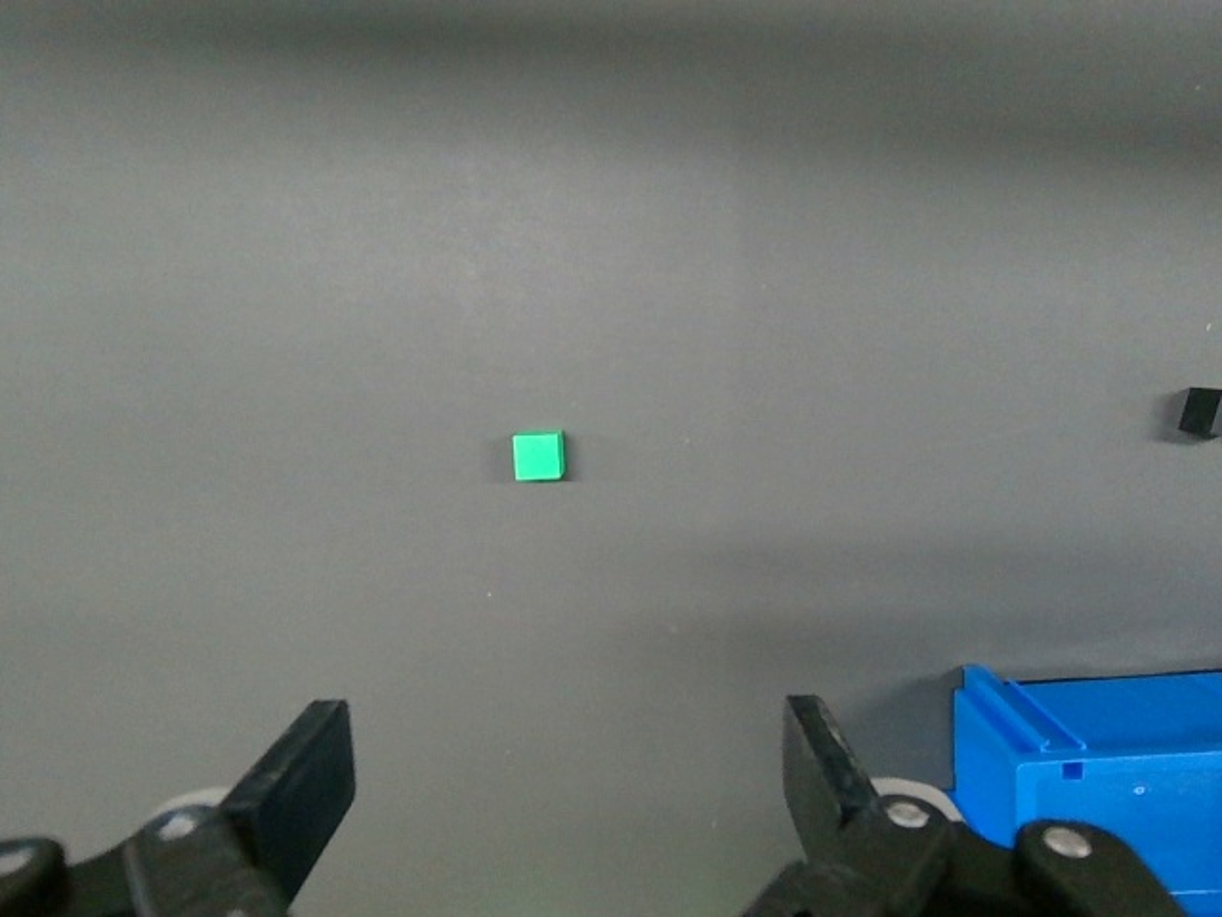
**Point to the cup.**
no cup in view

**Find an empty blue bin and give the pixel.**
(1089, 763)

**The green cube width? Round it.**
4 cm

